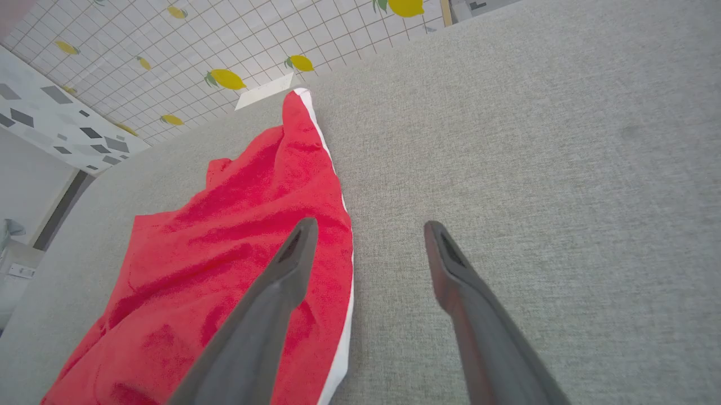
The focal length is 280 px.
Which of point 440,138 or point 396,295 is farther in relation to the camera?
point 440,138

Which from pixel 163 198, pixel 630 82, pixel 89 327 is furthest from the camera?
pixel 163 198

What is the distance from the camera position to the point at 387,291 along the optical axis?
16.4cm

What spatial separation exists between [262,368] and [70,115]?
1.51 metres

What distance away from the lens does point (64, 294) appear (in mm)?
325

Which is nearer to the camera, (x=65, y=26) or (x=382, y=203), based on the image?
(x=382, y=203)

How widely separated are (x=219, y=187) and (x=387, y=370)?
196 mm

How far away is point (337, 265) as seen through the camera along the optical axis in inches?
6.74

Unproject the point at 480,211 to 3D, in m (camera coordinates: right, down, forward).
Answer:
(0.070, 0.007, 0.164)

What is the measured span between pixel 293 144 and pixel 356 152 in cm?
5.3

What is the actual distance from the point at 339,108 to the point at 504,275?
212 mm

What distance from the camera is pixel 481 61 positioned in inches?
9.23

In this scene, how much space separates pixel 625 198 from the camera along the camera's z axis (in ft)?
0.45

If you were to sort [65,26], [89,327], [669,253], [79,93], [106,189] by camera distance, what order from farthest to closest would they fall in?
[79,93], [65,26], [106,189], [89,327], [669,253]

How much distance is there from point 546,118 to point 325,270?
17.1 cm

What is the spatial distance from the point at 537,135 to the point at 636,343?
0.12 metres

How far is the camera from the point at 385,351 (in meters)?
0.15

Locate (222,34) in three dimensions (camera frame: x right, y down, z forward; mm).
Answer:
(-386, -466, 764)

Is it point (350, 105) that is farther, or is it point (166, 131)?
point (166, 131)

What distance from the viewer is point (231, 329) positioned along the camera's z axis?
0.210 feet

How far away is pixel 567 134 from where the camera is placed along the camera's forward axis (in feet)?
0.55

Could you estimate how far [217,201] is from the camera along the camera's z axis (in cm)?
24.3

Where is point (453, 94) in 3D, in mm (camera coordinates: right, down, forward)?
(74, -85, 223)
